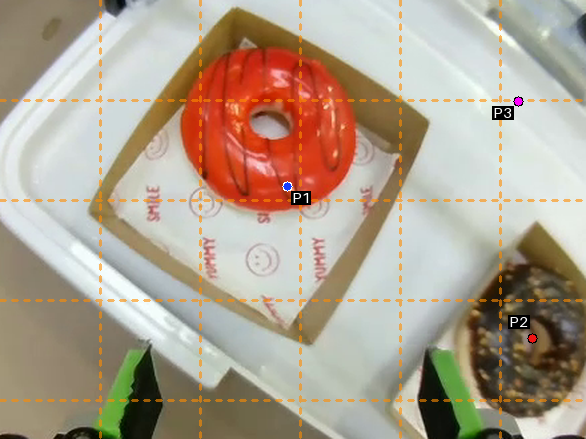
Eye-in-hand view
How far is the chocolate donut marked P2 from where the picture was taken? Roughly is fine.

10 inches.

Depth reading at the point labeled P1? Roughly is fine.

9 inches.

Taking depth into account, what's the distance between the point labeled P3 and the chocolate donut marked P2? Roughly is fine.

6 inches.

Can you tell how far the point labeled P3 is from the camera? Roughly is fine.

12 inches.

